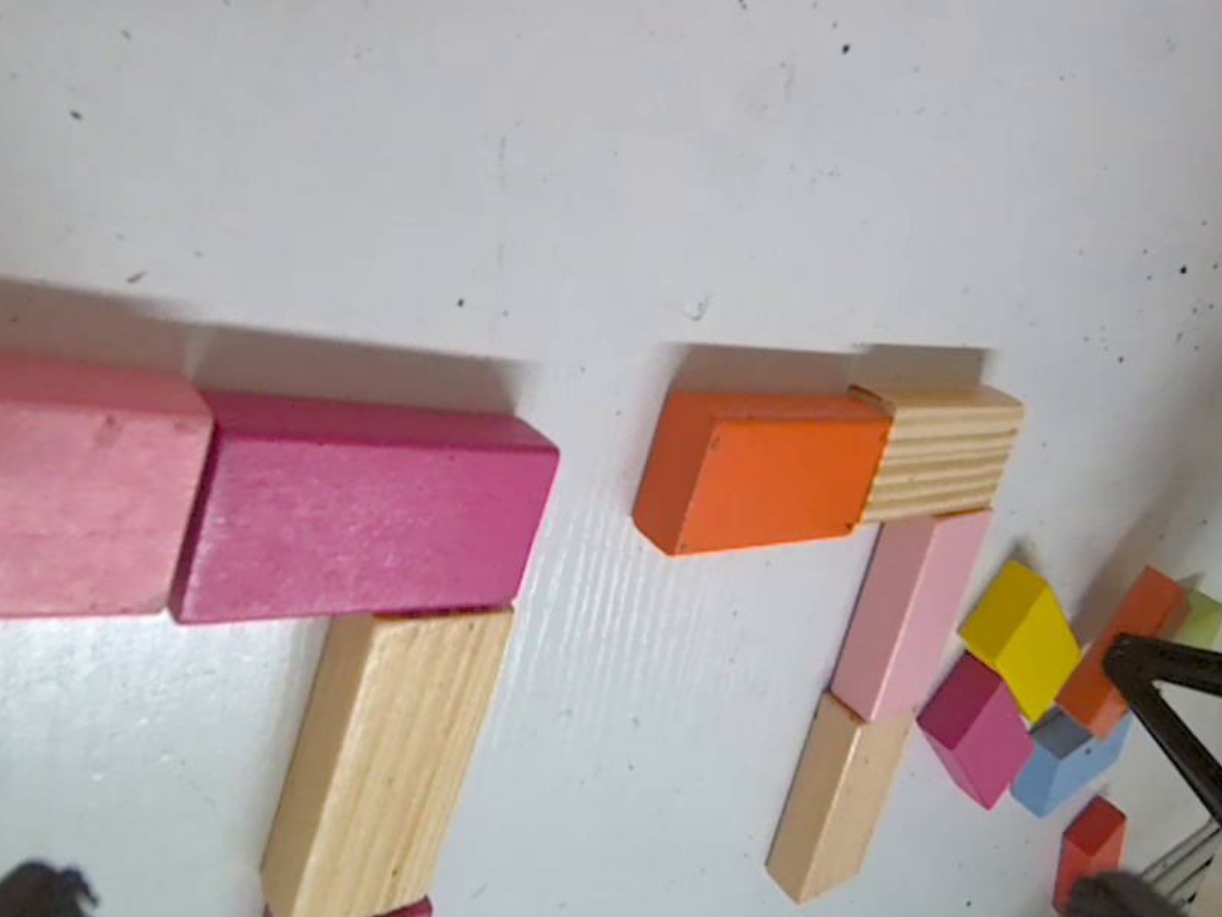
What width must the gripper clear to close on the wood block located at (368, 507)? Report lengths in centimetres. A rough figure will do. That'd be about 3 centimetres.
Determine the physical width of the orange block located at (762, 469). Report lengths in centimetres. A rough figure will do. I'd say 3 centimetres.
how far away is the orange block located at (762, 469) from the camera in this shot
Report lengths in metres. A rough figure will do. 0.21 metres, roughly.
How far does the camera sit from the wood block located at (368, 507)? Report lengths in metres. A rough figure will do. The wood block located at (368, 507) sits about 0.15 metres away.
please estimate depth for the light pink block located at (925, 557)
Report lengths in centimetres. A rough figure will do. Its depth is about 27 centimetres.
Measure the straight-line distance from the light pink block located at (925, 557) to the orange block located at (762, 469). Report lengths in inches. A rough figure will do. ~3 inches
